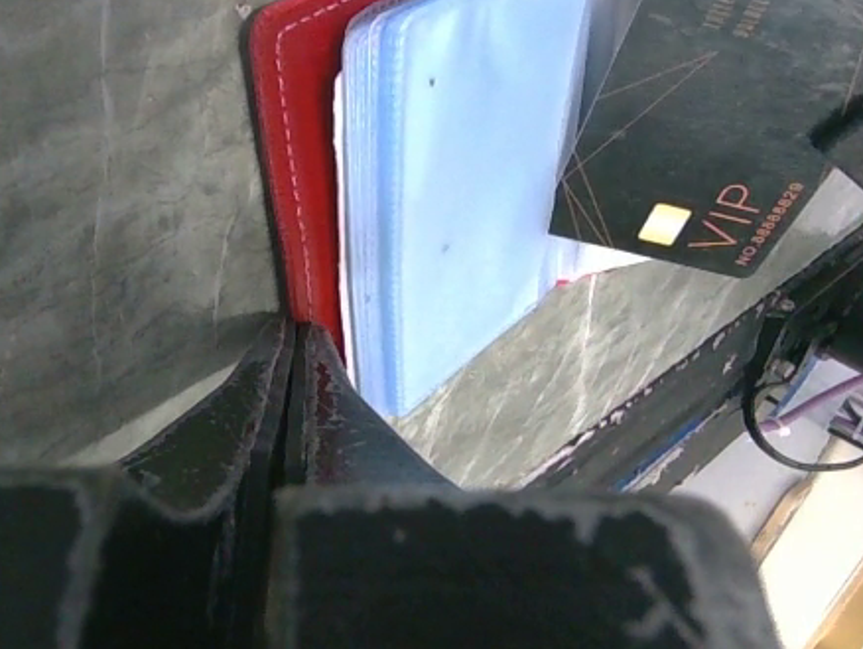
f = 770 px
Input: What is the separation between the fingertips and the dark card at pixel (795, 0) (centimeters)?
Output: 10.9 cm.
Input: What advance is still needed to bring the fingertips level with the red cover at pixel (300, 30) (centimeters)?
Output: 2.0 cm.
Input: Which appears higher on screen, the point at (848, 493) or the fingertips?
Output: The fingertips.
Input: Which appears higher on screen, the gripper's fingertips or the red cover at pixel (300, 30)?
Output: The red cover at pixel (300, 30).
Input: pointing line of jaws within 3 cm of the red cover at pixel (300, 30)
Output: No.
